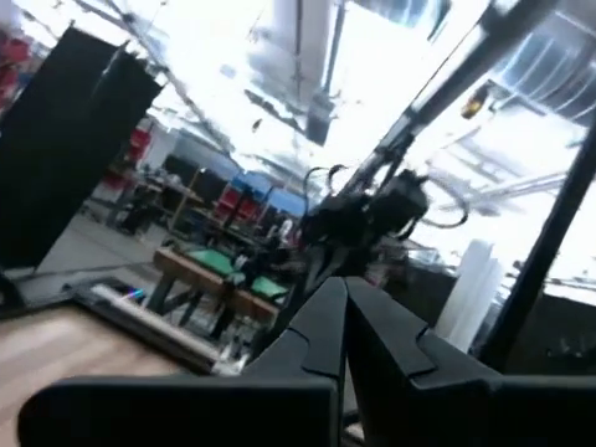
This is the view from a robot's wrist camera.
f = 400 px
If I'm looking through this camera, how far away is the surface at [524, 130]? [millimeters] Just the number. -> 3679
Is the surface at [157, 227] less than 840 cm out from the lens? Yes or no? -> Yes.
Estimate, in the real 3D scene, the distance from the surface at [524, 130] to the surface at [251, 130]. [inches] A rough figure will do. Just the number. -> 136
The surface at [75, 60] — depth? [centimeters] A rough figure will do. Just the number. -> 275
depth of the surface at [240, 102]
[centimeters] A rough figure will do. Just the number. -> 561
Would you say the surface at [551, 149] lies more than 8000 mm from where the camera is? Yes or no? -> No.
